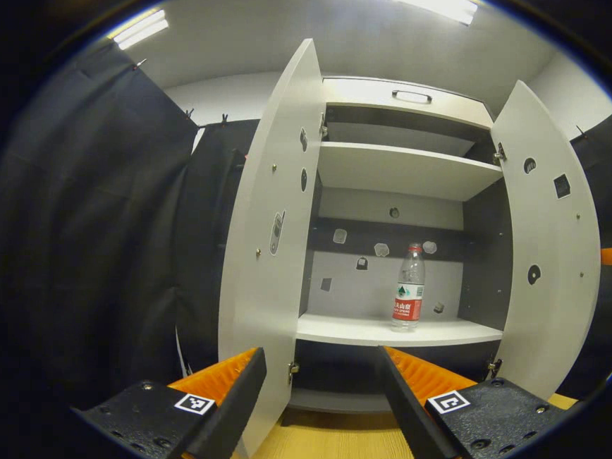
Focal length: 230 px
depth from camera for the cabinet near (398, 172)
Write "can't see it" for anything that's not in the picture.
0.543 m
